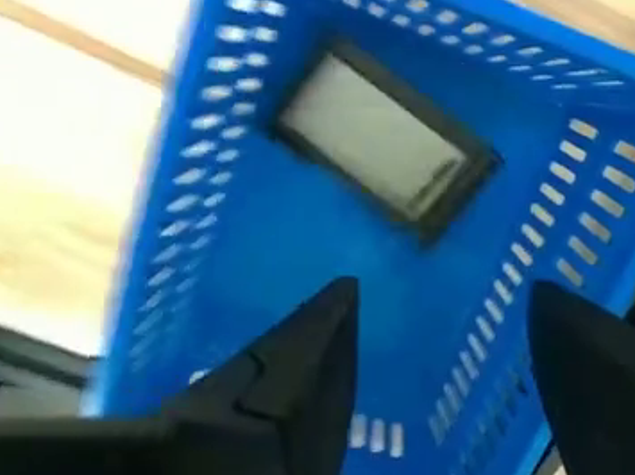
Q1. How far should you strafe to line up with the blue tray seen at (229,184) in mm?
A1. left by 60

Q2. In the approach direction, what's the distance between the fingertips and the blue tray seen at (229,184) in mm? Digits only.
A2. 73

